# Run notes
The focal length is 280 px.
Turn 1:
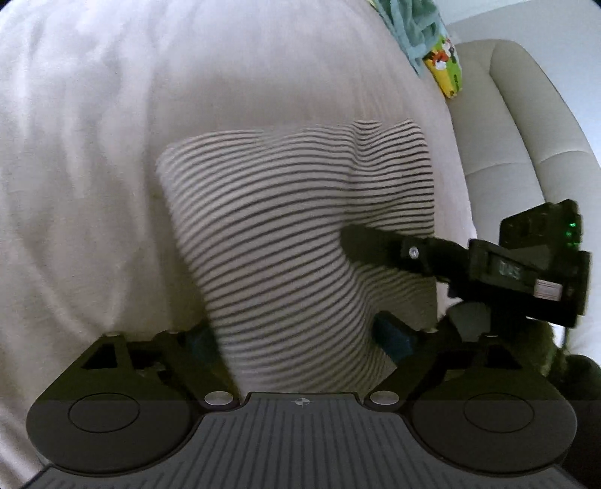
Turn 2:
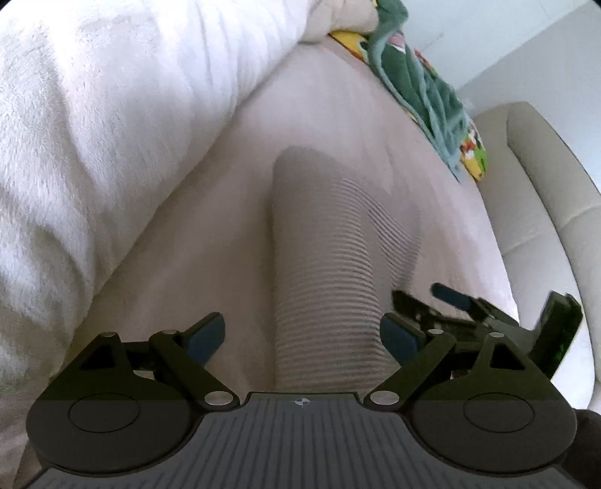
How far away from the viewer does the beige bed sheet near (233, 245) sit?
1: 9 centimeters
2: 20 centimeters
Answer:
2
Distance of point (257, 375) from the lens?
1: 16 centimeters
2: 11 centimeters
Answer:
1
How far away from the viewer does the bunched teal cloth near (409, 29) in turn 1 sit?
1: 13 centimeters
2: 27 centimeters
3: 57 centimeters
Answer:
3
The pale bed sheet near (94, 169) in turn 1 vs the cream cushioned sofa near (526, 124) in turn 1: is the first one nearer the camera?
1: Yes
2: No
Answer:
1
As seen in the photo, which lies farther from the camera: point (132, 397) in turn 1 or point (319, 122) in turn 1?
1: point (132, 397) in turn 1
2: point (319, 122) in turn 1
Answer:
2
